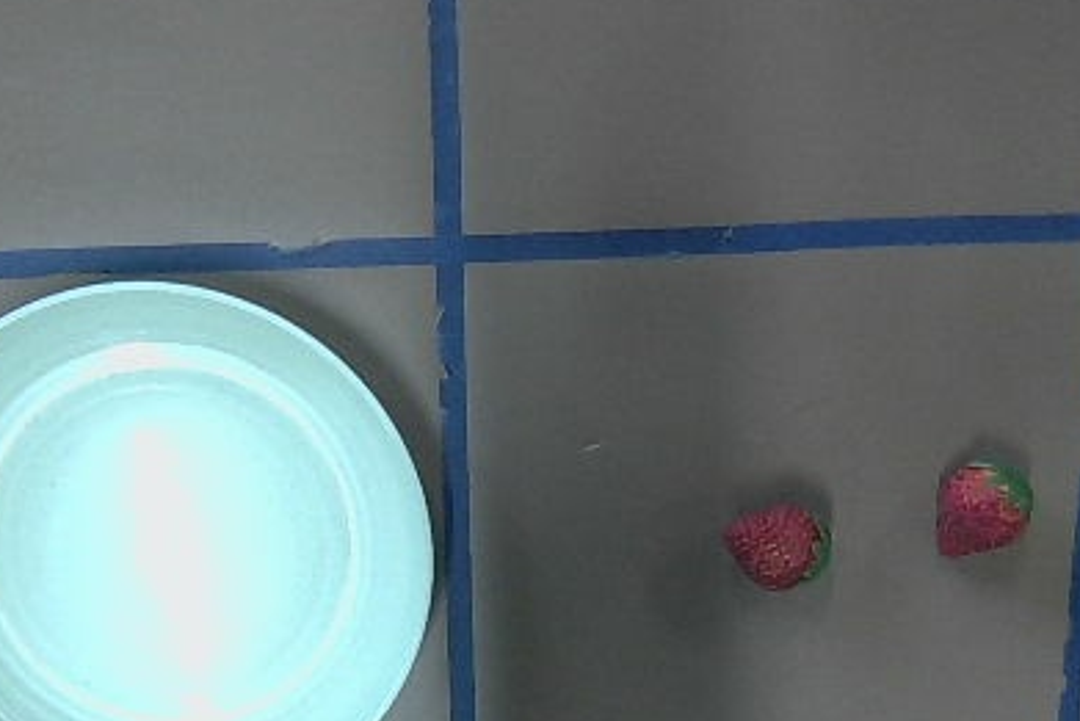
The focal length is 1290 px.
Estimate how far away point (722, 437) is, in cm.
47.6
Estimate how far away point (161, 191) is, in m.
0.45
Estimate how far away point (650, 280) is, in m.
0.46
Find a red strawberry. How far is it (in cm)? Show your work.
Location: (780, 545)
Edges: (740, 565), (822, 524)
Apparent size = √((822 − 740)² + (565 − 524)²) = 92 px
True size ≈ 3.2 cm
Depth = focal length × true size ÷ apparent size = 1290 × 3.2 ÷ 92 = 44.9 cm
